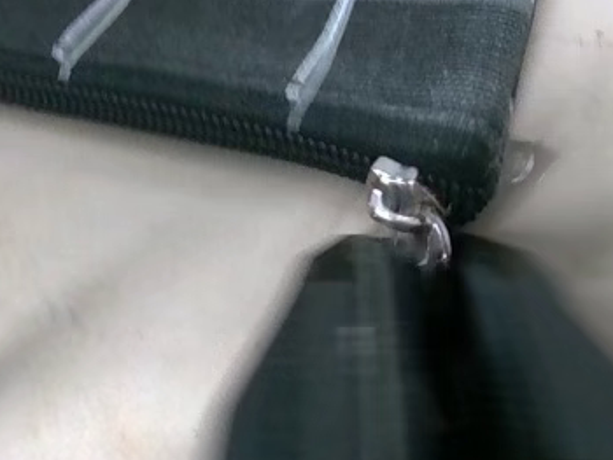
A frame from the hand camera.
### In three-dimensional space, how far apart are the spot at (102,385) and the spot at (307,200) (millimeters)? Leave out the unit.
41

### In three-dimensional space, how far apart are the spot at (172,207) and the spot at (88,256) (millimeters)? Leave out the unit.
16

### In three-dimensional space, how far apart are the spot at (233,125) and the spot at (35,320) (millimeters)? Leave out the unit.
44

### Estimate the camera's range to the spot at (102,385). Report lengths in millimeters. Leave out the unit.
105

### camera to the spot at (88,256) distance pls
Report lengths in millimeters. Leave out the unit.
115

